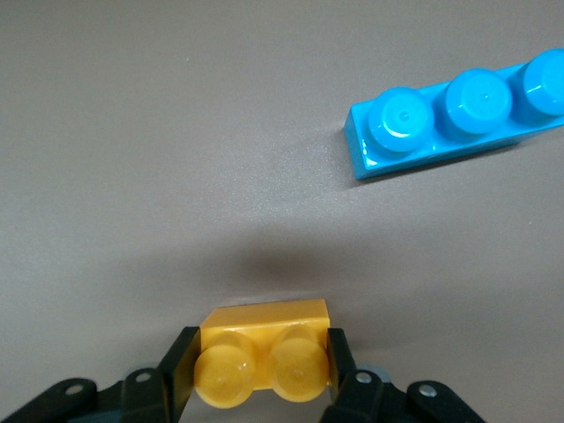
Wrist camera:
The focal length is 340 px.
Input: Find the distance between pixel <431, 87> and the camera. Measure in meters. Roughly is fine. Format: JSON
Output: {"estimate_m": 0.15}
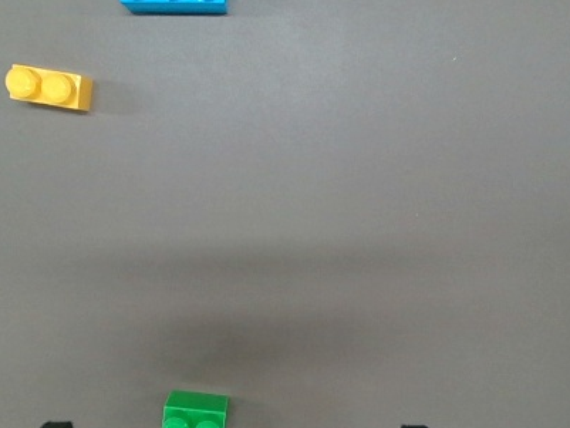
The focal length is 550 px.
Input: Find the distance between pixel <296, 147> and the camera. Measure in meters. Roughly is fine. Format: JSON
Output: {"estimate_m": 0.55}
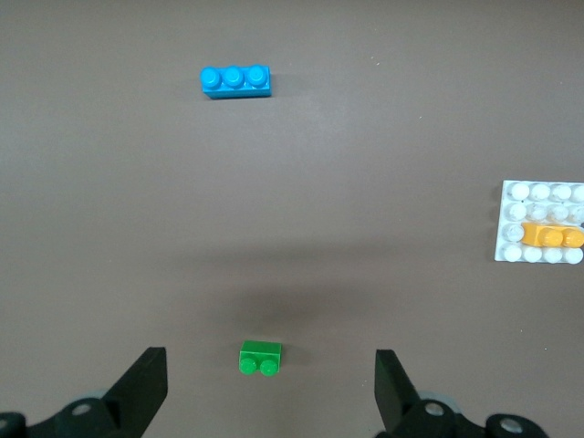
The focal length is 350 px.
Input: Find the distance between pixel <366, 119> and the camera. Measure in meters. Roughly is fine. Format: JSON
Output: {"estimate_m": 0.53}
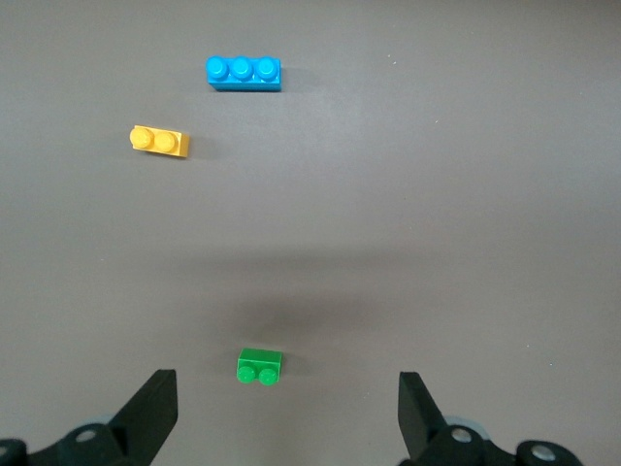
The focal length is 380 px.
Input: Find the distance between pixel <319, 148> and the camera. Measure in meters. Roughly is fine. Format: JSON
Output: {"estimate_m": 0.54}
